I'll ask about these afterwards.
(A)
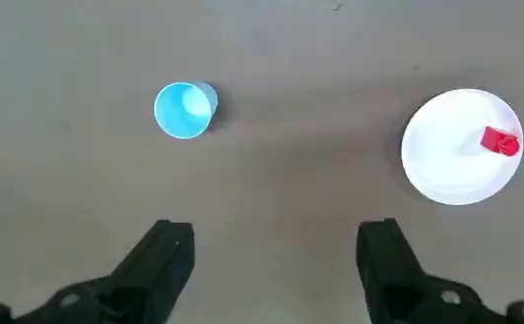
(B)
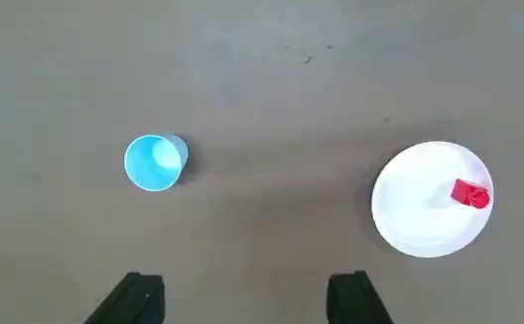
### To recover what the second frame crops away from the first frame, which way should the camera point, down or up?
down

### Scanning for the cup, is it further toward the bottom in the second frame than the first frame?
yes

